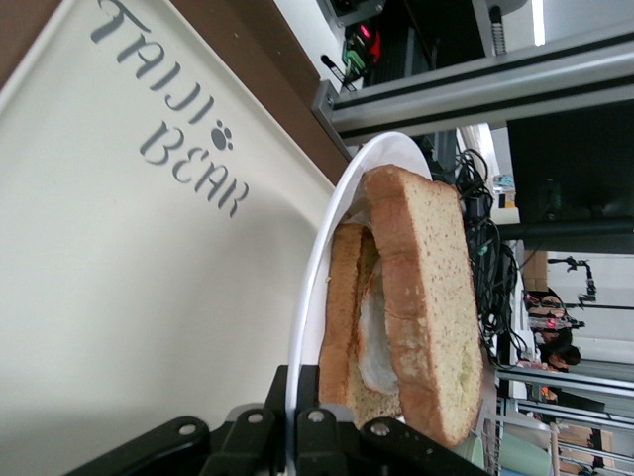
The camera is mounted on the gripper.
- the point at (66, 389) camera distance: 17.3 cm
- the point at (117, 168) depth from viewpoint: 19.7 cm
- further back: the point at (231, 139) or the point at (25, 196): the point at (231, 139)
- sensor-to-point at (242, 384) distance: 26.7 cm
- range the point at (117, 168) to the point at (242, 384): 16.2 cm
- direct distance the point at (430, 248)–the point at (231, 139): 15.9 cm
- the point at (430, 248) depth from viewpoint: 18.1 cm
- the point at (25, 196) distance from the point at (66, 389): 8.8 cm
